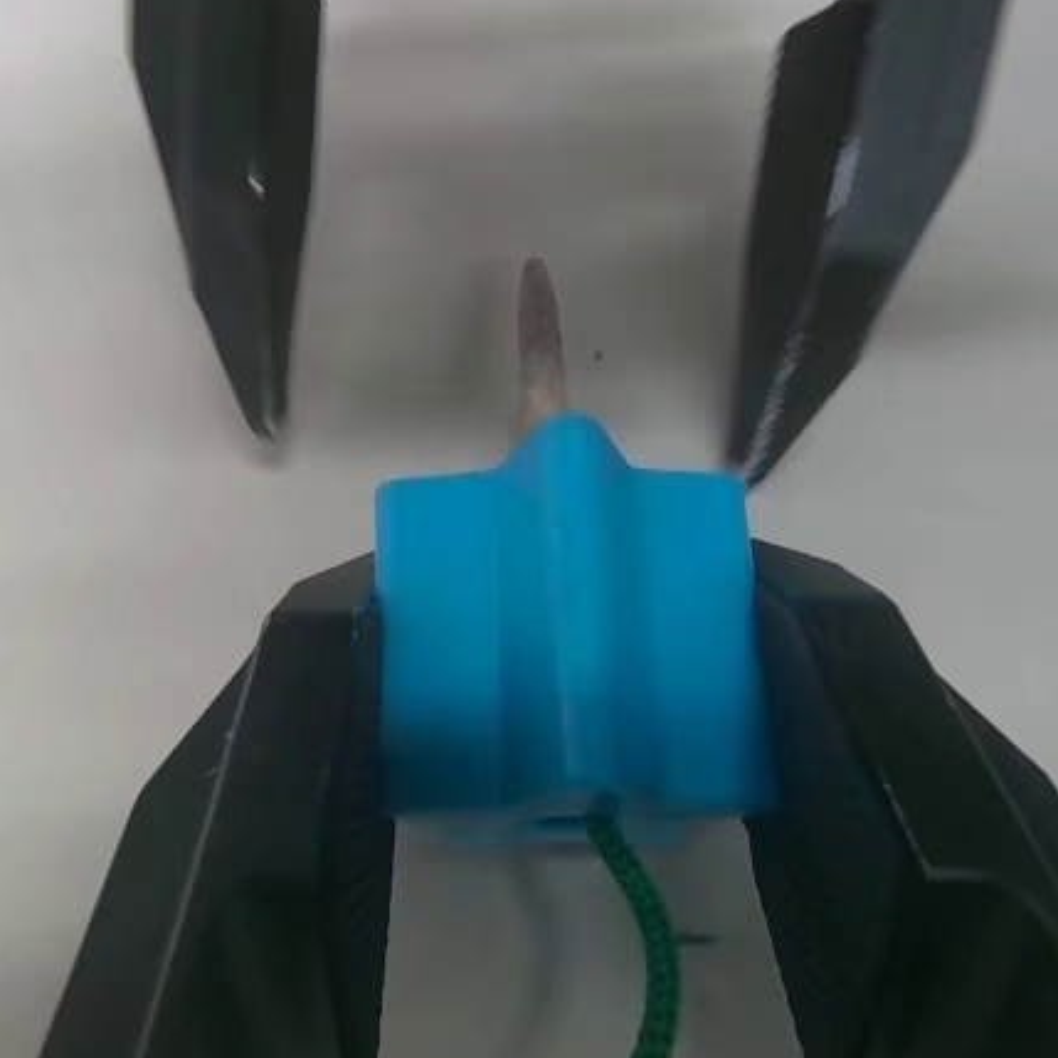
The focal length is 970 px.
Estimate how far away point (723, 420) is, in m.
0.110
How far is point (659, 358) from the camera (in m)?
0.114
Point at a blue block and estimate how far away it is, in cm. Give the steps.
Position in the image: (570, 662)
Edges: (544, 425), (583, 818)
Span in pixels = √((583 − 544)² + (818 − 425)²) = 395 px
Real span ≈ 3.0 cm
Distance = focal length × real span / span in pixels = 970 × 3.0 / 395 = 7.4 cm
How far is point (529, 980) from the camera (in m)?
0.083
